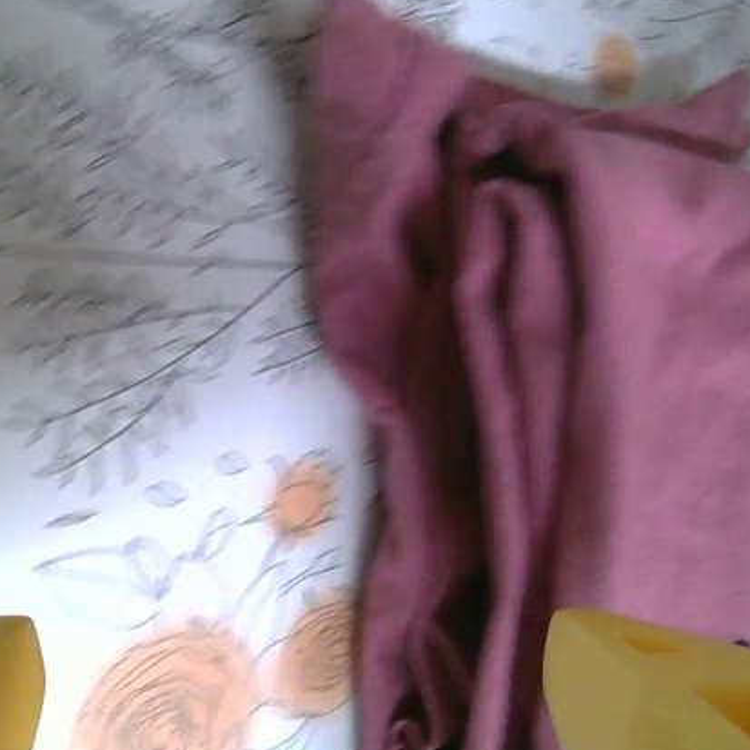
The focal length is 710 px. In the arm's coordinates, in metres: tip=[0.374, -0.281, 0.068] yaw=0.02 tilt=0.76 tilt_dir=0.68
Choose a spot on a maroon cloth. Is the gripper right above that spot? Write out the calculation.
Maroon cloth: pixel (580, 313)
Spot straight below the gripper: (133, 565)
Error right in the image ≈ 0.062 m
Error up in the image ≈ 0.046 m
Image right, in the arm's axes = (cos(yaw), sin(yaw)) = (cos(0.02), sin(0.02)) = (1.000, 0.020)
Image up, in the arm's axes = (-sin(yaw), cos(yaw)) = (-0.020, 1.000)
Move = error right × image right + error up × image up = 0.062 × (1.000, 0.020) + 0.046 × (-0.020, 1.000) = (0.061, 0.047) m
Target = tip + move = (0.374, -0.281) + (0.061, 0.047) = (0.435, -0.234) m
Length of the move = √(0.061² + 0.047²) = 0.077 m
Lined up (within 0.02 m)? 0.077 ≥ 0.02, so no
